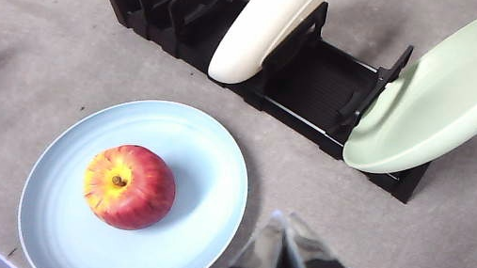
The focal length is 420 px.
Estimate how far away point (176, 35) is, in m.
0.47
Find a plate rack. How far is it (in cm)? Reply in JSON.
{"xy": [306, 86], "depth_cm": 47.2}
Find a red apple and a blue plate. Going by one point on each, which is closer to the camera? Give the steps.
Red apple: at (129, 187), depth: about 34.2 cm
Blue plate: at (203, 165), depth: about 41.8 cm
Depths: 34.2 < 41.8
Closer to the camera: red apple
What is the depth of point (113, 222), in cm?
34.5
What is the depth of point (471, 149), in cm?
43.8
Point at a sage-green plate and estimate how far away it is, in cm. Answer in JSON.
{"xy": [456, 86], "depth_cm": 38.9}
